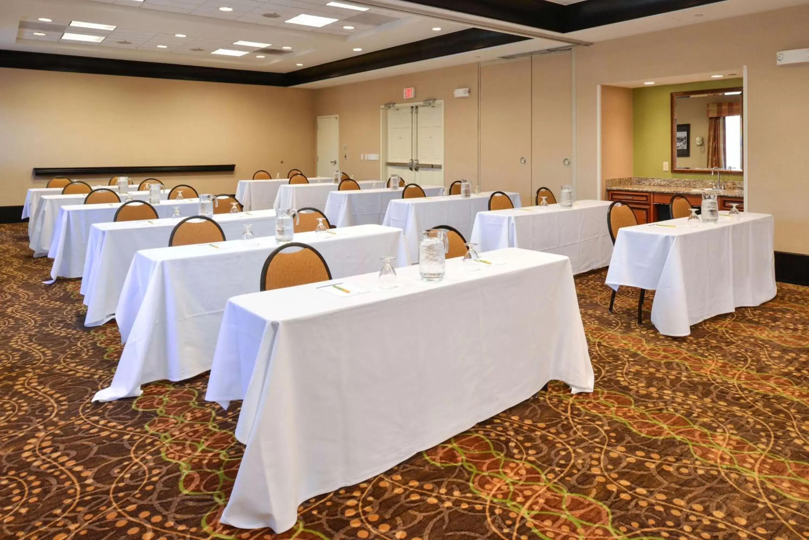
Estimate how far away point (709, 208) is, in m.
5.652
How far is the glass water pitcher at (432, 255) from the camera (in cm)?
319.9
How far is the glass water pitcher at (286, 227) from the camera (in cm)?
469.1
